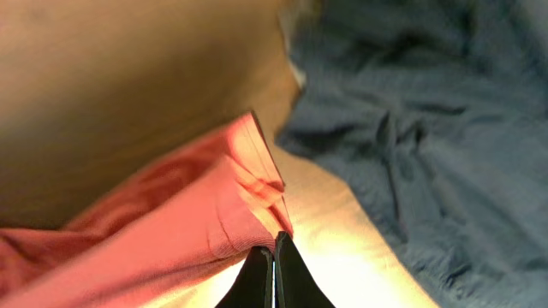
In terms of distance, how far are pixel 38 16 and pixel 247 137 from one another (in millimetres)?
337

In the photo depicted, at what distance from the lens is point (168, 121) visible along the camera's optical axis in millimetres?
373

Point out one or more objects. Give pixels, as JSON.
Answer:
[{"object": "hem", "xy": [223, 213]}]

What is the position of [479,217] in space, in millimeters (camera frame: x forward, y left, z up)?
(285, -216, -67)

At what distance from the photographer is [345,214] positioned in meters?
0.357

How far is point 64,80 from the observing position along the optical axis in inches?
15.10

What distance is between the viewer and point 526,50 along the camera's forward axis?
0.265m

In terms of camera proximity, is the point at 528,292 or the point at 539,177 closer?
the point at 539,177

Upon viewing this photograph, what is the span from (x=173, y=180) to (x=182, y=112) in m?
0.090

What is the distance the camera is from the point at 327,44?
0.886 feet

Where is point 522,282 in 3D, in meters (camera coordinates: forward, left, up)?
(0.287, -0.261, -0.135)

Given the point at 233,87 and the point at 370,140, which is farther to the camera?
the point at 233,87

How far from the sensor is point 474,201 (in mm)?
286

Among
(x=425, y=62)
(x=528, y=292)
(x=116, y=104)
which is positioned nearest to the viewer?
(x=425, y=62)

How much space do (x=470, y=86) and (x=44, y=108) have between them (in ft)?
1.685

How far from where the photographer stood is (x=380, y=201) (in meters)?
0.329

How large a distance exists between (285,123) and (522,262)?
29.4 centimetres

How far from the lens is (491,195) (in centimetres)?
28.2
